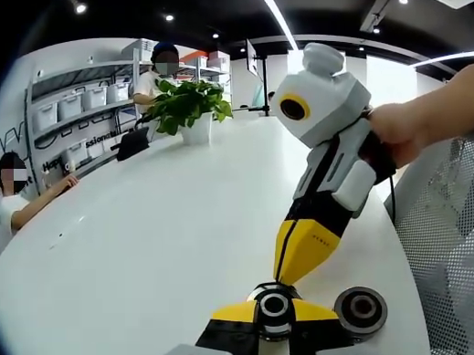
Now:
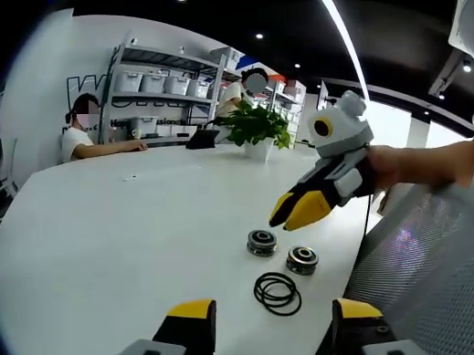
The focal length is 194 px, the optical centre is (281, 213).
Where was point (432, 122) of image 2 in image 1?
[368, 57]
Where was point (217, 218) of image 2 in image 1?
[175, 275]
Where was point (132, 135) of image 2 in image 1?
[67, 170]
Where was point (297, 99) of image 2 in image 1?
[223, 69]
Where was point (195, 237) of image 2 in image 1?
[160, 342]
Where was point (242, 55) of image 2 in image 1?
[156, 43]
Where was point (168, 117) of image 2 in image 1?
[97, 134]
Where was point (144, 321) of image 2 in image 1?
out of view
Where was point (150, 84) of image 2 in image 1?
[67, 109]
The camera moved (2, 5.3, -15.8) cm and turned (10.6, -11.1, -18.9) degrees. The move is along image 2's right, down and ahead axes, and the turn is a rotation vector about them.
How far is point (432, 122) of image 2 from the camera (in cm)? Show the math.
Same point in image 1: (368, 57)
Lens distortion: too large to triangulate
Estimated depth ≈ 388.8 cm
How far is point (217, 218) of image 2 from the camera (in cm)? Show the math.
Same point in image 1: (175, 275)
Lens distortion: too large to triangulate
Estimated depth ≈ 33.3 cm
